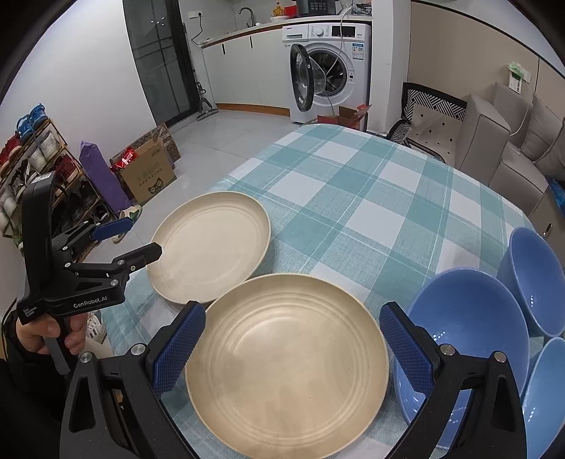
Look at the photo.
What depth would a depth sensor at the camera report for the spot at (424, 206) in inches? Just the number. 12.9
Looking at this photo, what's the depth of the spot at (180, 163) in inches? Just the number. 54.7
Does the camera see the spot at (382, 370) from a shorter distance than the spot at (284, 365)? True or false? True.
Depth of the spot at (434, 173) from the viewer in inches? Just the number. 15.1
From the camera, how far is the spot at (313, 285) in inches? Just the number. 9.1
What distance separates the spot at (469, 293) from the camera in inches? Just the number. 6.5
